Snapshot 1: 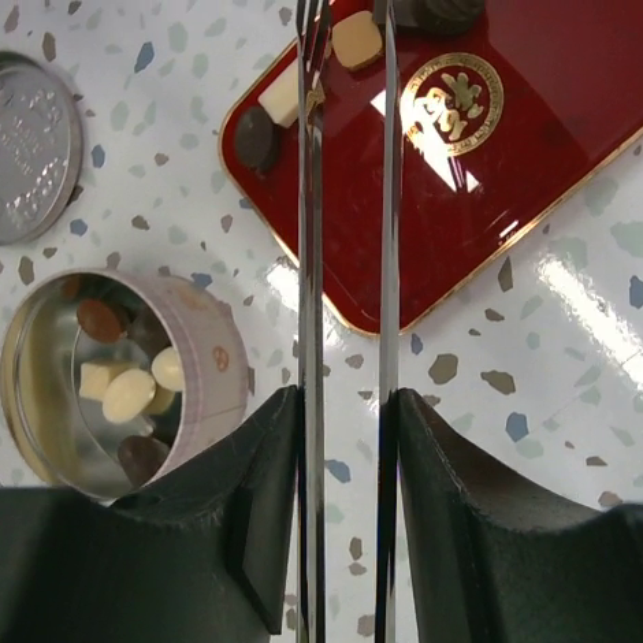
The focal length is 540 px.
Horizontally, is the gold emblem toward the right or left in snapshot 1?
right
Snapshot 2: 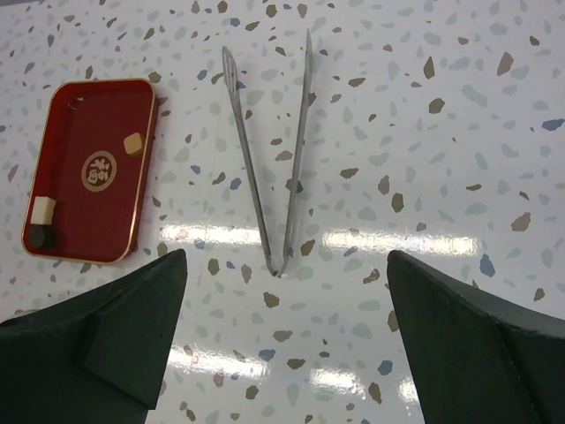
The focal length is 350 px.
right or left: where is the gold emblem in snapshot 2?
left
